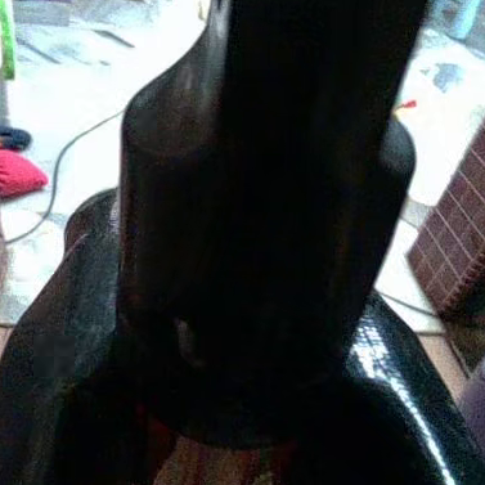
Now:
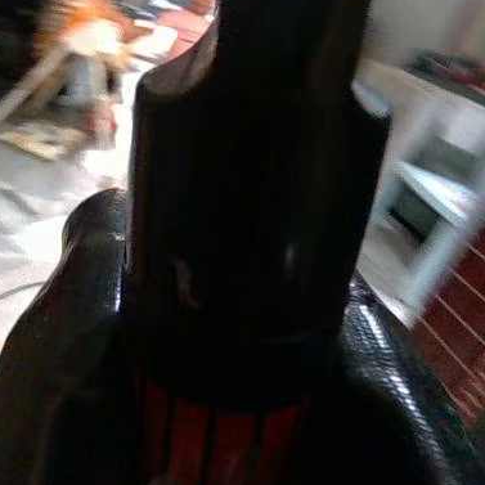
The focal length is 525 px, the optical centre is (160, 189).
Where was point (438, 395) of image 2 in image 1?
on the gripper
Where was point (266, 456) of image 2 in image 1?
on the gripper
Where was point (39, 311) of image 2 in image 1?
on the gripper
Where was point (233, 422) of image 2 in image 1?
on the gripper
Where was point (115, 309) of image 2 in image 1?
on the gripper
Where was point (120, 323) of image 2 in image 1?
on the gripper
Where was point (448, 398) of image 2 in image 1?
on the gripper
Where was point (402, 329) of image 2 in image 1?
on the gripper
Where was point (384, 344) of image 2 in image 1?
on the gripper
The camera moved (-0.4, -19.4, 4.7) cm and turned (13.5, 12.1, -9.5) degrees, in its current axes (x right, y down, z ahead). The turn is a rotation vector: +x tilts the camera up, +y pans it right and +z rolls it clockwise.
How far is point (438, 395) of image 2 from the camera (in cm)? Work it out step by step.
Same point in image 1: it moves with the camera, so can't triangulate
Depth ≈ 5.7 cm
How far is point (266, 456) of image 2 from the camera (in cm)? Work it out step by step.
Same point in image 1: it moves with the camera, so can't triangulate
Depth ≈ 6.0 cm
